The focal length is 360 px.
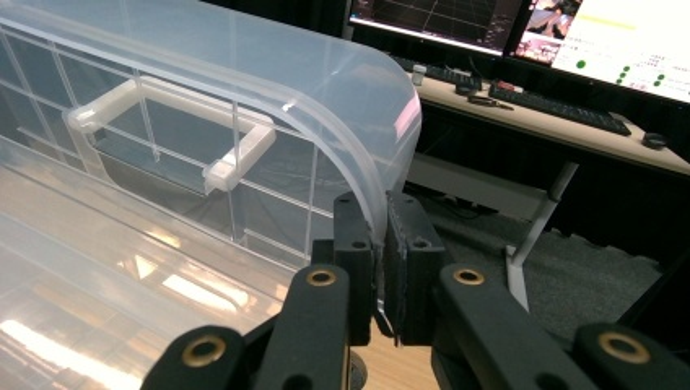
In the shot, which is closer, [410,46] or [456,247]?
[410,46]

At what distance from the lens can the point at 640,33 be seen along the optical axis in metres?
1.154

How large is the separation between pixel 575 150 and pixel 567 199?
44.62 inches

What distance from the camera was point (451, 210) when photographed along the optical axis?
1.955m

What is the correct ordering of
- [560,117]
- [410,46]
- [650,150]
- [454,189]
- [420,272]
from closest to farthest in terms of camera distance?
[420,272] < [650,150] < [560,117] < [410,46] < [454,189]

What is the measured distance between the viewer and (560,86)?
1359mm

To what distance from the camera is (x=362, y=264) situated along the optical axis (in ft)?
0.269

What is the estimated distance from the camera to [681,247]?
178.4cm

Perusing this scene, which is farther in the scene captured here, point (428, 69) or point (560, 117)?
point (428, 69)

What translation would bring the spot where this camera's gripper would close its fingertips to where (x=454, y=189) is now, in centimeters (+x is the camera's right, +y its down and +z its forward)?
(48.4, -3.2, 146.6)

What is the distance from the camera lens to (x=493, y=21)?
4.161ft

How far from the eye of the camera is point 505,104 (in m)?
1.120

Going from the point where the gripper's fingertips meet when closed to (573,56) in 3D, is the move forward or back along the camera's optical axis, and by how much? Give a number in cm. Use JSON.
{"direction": "forward", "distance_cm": 112.6}

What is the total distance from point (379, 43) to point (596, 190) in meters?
1.316

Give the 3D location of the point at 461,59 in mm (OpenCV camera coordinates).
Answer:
(464, -539, 1398)

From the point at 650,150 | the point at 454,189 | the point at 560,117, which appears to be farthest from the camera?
the point at 454,189

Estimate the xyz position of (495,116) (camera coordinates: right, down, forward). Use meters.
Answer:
(0.410, -0.214, 0.956)

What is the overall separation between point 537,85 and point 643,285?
1.156 m

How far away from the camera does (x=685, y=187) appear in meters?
0.861

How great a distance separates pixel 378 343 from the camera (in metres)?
0.376

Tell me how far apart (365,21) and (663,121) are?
46.87 inches

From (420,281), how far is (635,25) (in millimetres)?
1530

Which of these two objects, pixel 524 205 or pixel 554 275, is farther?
pixel 554 275

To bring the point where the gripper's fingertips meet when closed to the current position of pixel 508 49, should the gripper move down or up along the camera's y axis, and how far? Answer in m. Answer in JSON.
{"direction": "up", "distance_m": 0.542}

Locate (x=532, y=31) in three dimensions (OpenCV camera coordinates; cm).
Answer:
(66.6, -57.8, 124.1)

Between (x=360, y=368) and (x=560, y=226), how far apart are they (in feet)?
6.420

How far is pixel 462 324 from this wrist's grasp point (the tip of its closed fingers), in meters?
0.054
